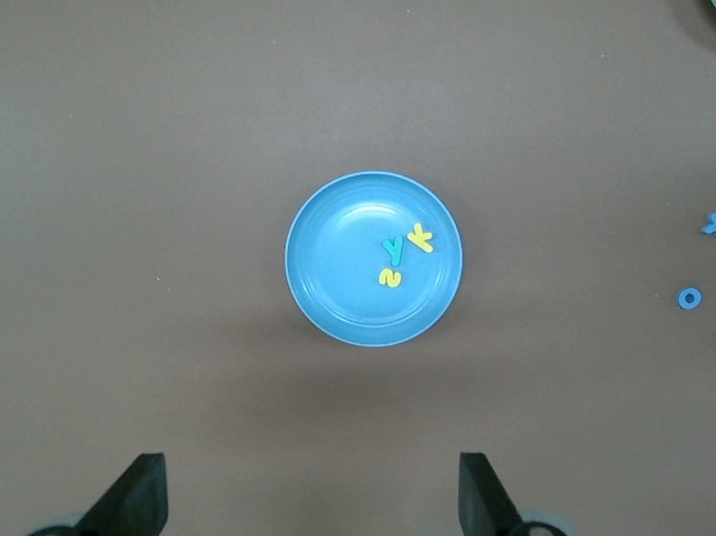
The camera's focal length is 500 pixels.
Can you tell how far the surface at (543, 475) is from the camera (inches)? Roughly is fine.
24 inches
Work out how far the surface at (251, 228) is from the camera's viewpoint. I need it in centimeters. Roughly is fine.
58 centimeters
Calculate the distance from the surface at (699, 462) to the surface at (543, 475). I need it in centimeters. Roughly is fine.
19 centimeters
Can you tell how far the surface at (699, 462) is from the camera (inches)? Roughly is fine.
24 inches
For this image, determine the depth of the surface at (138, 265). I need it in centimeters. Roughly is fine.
59 centimeters
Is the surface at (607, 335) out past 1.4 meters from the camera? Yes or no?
no
